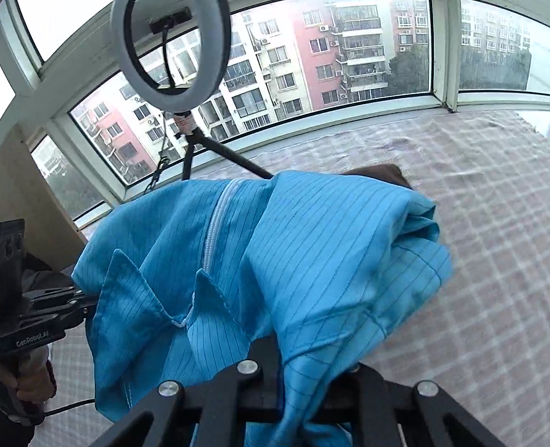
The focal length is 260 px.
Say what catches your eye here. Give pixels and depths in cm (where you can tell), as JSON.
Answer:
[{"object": "brown garment", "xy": [385, 174], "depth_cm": 33.4}, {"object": "ring light", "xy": [170, 35]}, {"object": "checked cloth", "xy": [528, 241]}]

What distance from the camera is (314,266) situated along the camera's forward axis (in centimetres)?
8.4

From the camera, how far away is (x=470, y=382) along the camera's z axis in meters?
0.191

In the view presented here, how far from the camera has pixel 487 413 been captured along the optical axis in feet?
0.516

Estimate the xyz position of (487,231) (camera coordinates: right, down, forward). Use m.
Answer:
(0.322, 0.003, 0.295)

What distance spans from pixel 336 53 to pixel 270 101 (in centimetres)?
19.3

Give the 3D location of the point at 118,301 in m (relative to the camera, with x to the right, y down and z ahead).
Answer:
(-0.131, 0.060, 0.177)

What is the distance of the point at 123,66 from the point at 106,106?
19.8cm

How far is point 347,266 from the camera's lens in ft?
0.250

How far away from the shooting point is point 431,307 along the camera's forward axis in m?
0.266

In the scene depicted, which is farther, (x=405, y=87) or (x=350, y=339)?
(x=405, y=87)

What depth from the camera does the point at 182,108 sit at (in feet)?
1.107

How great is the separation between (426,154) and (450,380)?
0.391 m

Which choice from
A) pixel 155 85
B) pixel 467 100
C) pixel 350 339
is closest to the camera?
pixel 350 339

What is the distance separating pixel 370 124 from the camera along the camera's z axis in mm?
518

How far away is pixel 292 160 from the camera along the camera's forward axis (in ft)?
1.655

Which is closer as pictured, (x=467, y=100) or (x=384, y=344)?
(x=384, y=344)

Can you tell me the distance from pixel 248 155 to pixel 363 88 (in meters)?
0.328
